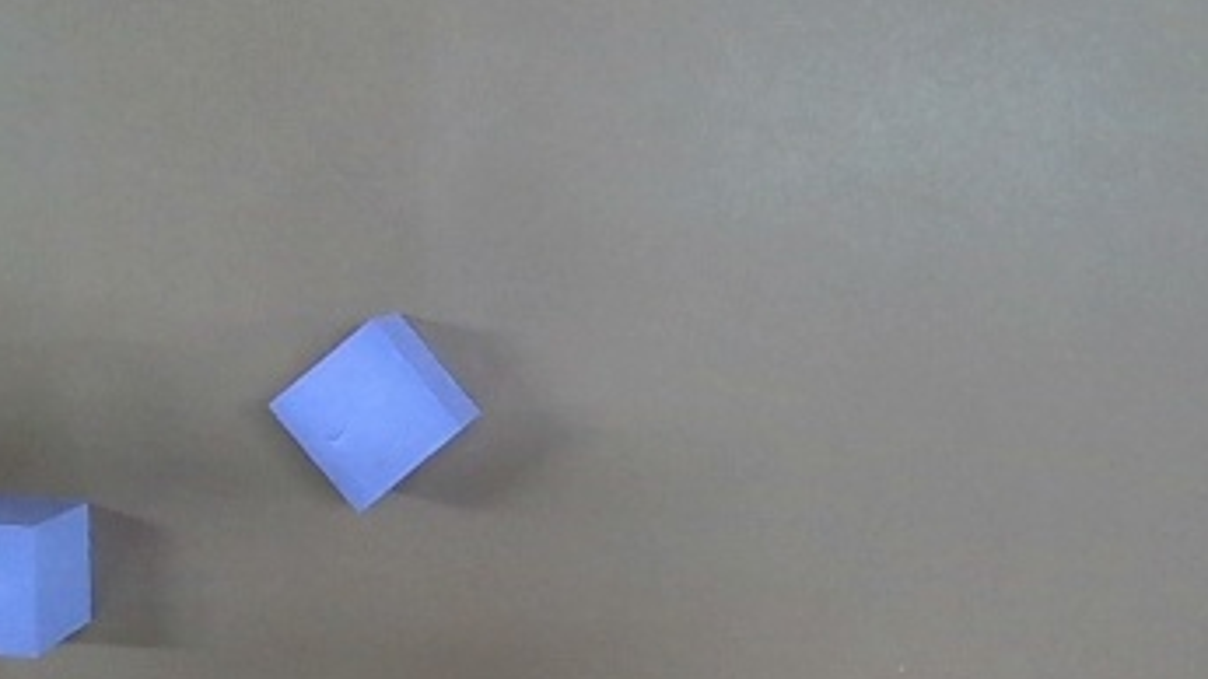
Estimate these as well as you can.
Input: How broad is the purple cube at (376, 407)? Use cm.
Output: Around 7.0 centimeters, I'd say.
